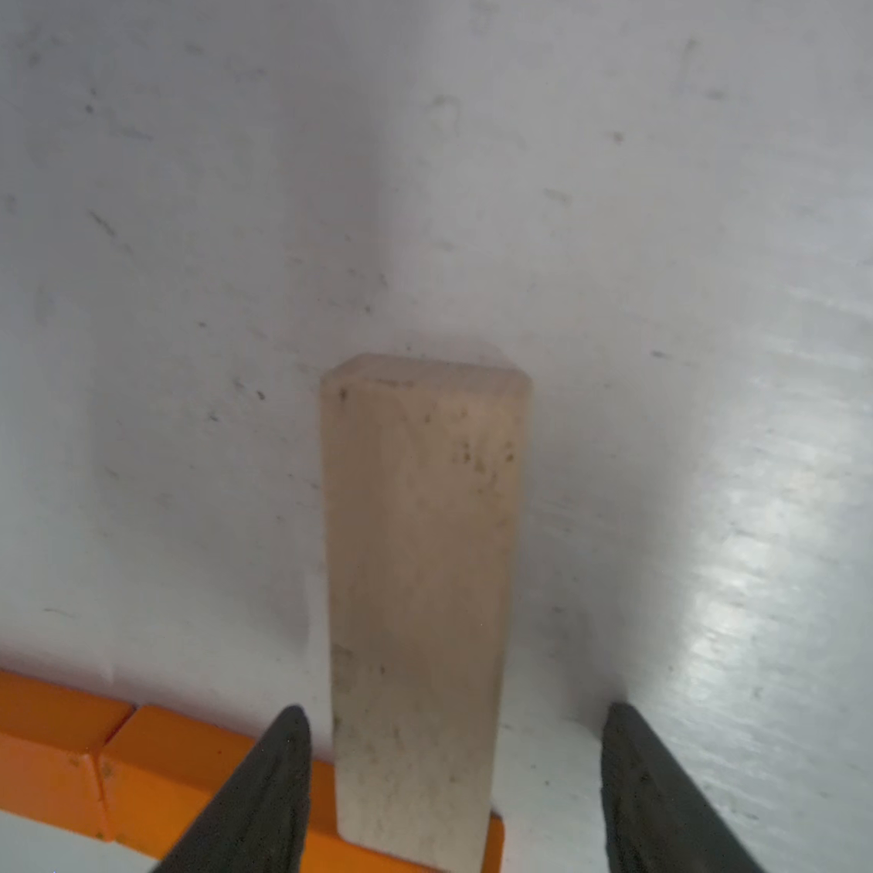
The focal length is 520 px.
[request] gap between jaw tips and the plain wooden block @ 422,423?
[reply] 2.3 inches
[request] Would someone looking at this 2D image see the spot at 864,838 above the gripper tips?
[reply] no
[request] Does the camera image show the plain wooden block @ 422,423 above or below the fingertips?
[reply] above
